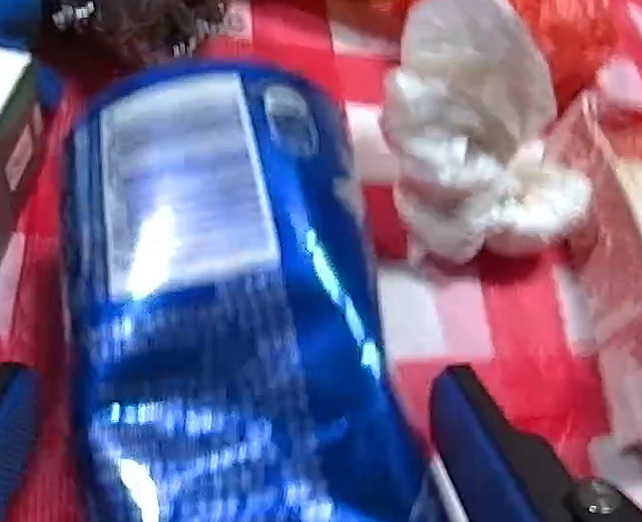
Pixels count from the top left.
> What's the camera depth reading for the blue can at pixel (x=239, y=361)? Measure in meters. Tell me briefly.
0.088 metres from the camera.
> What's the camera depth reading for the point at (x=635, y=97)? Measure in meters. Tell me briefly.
0.254 metres from the camera.
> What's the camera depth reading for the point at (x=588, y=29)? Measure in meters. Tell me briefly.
0.196 metres from the camera.
